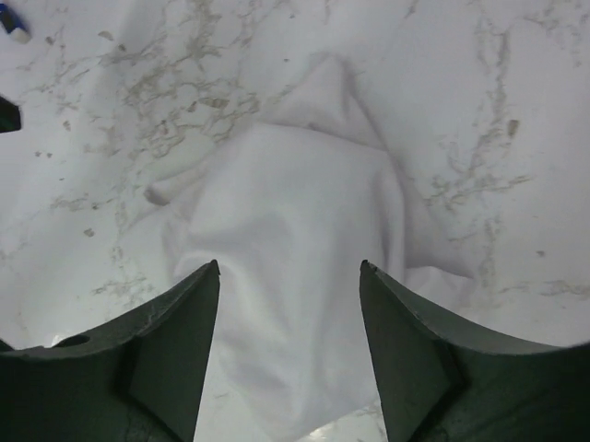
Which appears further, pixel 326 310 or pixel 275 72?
pixel 275 72

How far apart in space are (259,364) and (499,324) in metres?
0.182

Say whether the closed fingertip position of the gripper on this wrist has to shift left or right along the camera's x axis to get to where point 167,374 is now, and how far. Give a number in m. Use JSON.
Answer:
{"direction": "left", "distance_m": 0.029}

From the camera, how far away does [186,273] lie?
0.277 metres

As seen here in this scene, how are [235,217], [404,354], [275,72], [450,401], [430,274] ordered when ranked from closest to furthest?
[450,401] < [404,354] < [430,274] < [235,217] < [275,72]

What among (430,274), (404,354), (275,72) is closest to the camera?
(404,354)

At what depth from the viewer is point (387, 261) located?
0.257 m

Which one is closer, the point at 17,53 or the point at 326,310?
the point at 326,310

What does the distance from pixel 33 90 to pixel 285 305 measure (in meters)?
0.318

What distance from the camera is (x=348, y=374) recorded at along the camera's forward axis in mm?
259

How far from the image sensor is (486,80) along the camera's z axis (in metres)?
0.270

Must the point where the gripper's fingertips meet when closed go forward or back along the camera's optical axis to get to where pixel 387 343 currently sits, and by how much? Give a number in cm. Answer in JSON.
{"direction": "back", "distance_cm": 4.1}

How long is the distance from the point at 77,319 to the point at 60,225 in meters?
0.091

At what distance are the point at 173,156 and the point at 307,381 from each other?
8.50 inches

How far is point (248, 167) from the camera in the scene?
268 millimetres

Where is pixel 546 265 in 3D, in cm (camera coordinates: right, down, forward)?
(18.6, 3.2, 26.2)

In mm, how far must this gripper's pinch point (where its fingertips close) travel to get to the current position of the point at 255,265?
124

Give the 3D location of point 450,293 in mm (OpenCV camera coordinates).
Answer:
(110, 50, 252)

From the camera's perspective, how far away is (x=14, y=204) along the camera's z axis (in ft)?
1.134

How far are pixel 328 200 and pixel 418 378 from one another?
18.3 cm

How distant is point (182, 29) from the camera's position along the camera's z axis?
316 millimetres

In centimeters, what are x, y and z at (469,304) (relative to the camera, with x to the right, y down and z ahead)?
(13.4, 6.2, 27.1)

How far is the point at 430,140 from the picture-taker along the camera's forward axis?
27.7 cm

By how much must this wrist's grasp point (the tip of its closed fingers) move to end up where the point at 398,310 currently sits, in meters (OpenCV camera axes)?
(0.030, 0.003, -0.052)

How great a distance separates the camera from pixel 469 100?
10.73 inches

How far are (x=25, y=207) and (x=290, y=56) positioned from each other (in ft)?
0.946
